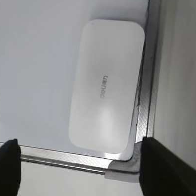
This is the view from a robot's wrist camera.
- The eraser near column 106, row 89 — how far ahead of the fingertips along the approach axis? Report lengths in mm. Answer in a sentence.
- The along-axis distance from the fingertips to the eraser near column 106, row 89 works out to 129 mm.
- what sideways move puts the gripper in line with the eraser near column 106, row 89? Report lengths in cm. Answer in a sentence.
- Centering the tool tip on the eraser near column 106, row 89 calls for a sideways translation of 3.0 cm to the right.
